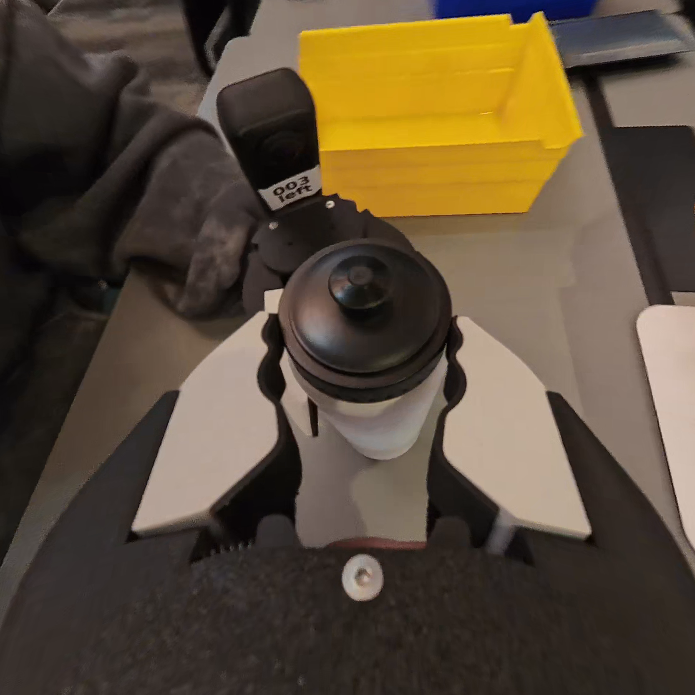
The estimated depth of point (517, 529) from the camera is 6 cm.
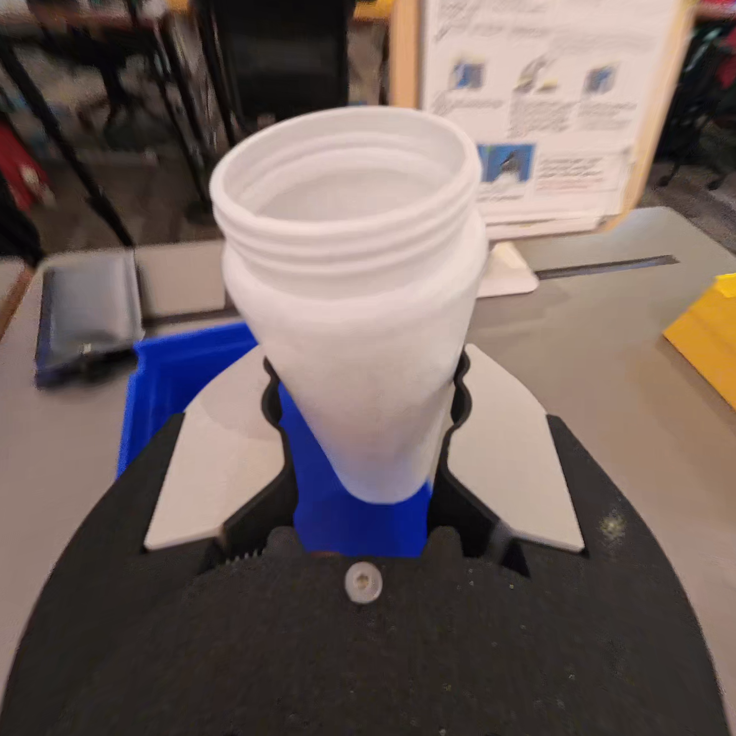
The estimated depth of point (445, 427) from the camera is 36 cm.
